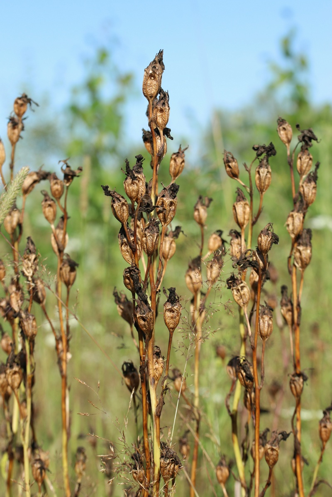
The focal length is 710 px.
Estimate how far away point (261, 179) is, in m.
0.293
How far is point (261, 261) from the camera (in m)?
0.270
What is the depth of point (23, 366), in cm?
30.7
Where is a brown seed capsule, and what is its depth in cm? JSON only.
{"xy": [153, 77], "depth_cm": 25.8}
